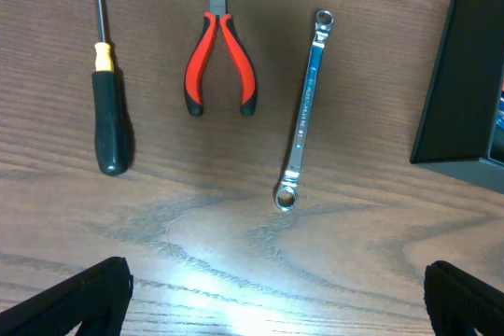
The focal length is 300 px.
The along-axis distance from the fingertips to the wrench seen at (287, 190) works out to 0.138 meters.
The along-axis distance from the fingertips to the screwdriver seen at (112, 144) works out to 0.128 meters.
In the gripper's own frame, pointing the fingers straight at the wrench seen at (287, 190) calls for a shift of 0.006 meters right and 0.050 meters down.
